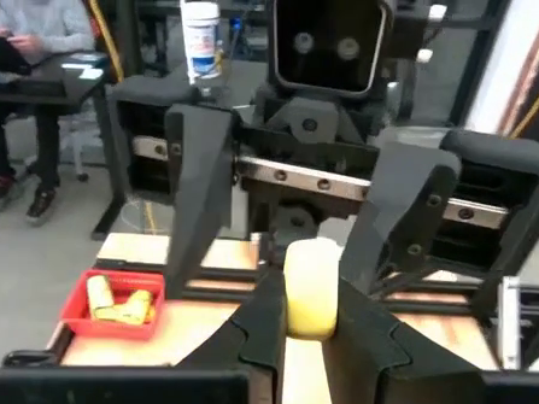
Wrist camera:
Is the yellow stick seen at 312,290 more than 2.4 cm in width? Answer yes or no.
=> No.
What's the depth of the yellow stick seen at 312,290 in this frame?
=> Its depth is about 8.8 cm.
